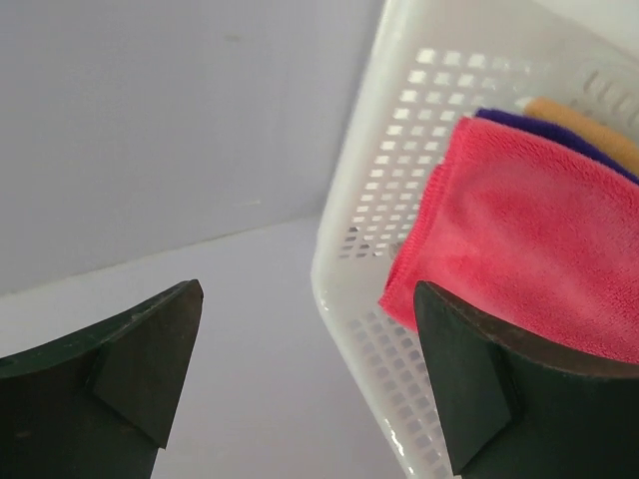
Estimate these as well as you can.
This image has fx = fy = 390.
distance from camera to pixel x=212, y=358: 35.9 centimetres
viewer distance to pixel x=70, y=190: 31.6 centimetres
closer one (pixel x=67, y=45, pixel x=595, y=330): pixel x=595, y=330
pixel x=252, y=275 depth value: 42.4 centimetres
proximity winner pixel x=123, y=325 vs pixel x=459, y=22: pixel x=123, y=325
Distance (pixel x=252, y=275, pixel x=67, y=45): 25.5 centimetres
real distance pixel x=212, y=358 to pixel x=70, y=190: 18.8 centimetres
